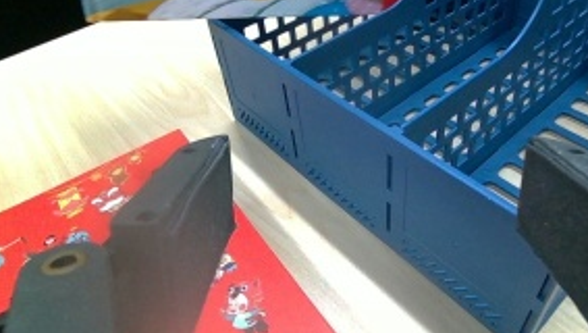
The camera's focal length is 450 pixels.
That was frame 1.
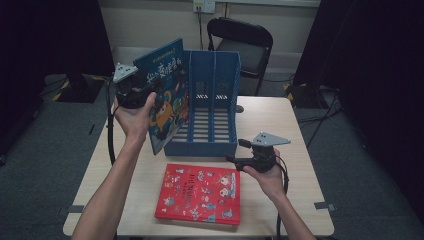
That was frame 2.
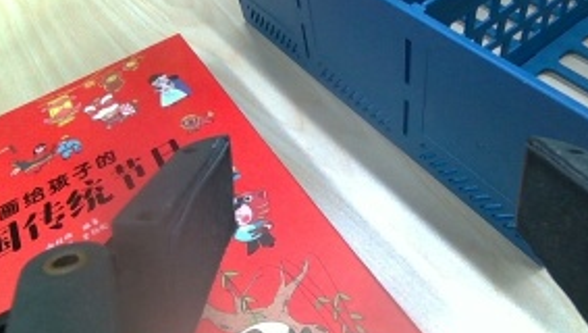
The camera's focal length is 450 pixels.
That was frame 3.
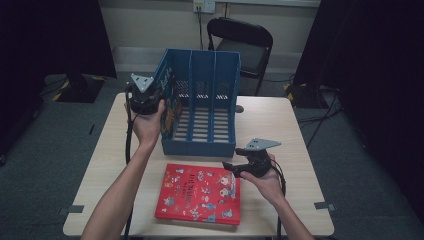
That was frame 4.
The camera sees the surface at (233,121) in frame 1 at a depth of 14.3 inches.
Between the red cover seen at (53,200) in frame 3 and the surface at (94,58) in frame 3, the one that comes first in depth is the red cover seen at (53,200) in frame 3.
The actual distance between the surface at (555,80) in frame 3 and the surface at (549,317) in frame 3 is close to 5.5 inches.
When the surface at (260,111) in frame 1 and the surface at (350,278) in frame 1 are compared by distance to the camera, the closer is the surface at (350,278) in frame 1.
